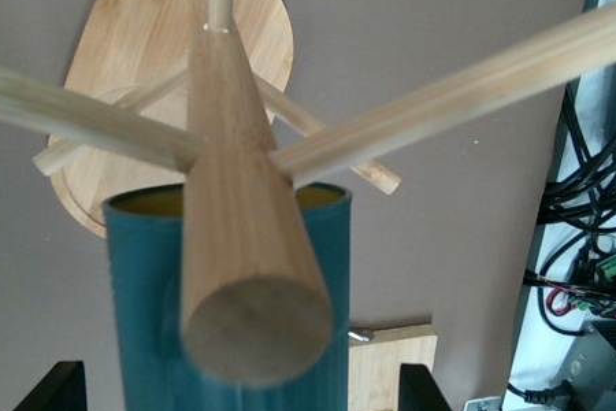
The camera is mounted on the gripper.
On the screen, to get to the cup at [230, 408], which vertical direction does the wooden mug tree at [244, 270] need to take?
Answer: down
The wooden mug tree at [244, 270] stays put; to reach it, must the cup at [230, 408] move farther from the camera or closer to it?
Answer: closer
